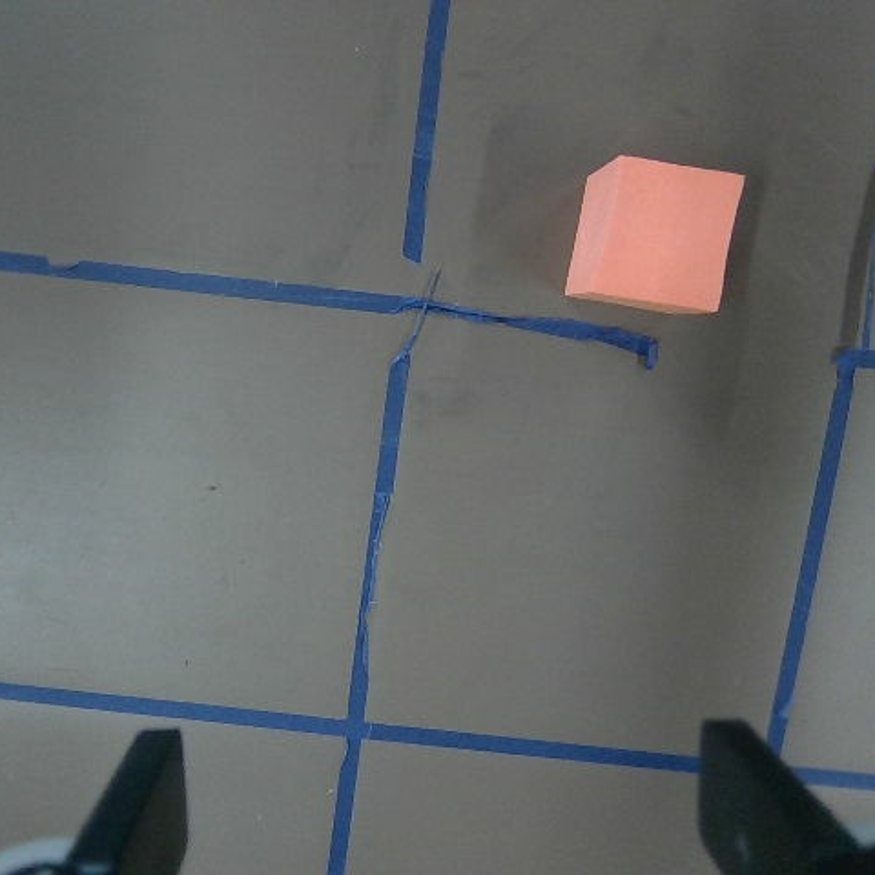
| object width the orange block (cm) | 7 |
| the orange block depth (cm) | 38 |
